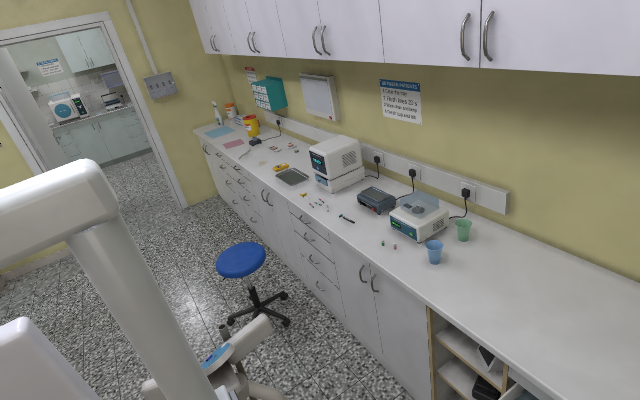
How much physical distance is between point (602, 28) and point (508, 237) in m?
0.957

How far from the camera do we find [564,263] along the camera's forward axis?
4.633ft

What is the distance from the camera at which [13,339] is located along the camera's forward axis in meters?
0.465

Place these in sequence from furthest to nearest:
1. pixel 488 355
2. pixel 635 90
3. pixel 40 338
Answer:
pixel 488 355 > pixel 635 90 > pixel 40 338

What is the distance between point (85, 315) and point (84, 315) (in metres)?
0.010

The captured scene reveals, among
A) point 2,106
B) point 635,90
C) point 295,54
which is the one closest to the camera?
point 635,90

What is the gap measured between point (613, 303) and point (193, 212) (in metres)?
3.946

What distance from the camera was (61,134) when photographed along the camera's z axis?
5.923m

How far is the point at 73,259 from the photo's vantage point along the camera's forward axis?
3.863m

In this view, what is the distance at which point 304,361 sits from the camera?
7.410 ft

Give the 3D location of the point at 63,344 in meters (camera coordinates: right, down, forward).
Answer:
(-1.936, 1.091, 2.777)

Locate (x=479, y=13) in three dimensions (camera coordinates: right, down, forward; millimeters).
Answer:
(466, -545, 1075)

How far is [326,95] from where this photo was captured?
2446 mm

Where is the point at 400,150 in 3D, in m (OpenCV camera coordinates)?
(0.459, -0.283, 2.100)

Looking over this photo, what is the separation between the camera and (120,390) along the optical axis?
232.1 cm

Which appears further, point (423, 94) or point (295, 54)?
point (295, 54)

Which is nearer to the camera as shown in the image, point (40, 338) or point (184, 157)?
point (40, 338)

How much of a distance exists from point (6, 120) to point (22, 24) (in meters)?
0.850

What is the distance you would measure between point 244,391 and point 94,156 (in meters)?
6.387

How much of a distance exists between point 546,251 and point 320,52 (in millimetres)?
1376

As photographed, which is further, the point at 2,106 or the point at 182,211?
the point at 182,211

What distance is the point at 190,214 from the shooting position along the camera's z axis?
427.3 cm

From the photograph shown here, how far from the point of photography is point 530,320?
48.09 inches
